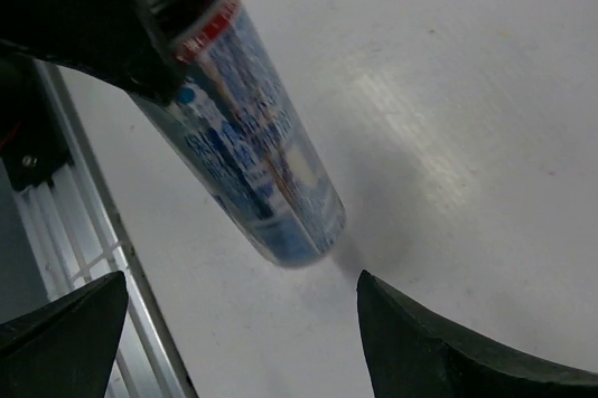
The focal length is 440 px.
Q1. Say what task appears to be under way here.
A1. apparently handing over or picking up a can

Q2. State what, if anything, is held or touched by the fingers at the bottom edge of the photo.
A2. nothing; they are open and empty

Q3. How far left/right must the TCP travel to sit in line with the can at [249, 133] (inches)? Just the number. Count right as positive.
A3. +0.1

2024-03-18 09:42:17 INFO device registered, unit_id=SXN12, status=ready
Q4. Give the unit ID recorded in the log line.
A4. SXN12

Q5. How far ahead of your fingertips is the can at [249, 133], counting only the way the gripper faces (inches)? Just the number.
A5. 2.1

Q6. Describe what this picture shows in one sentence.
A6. A blue, white and red can is tilted above a pale surface beside a slatted metal frame, with a black object at its upper end and two open black gripper fingers at the bottom of the view.

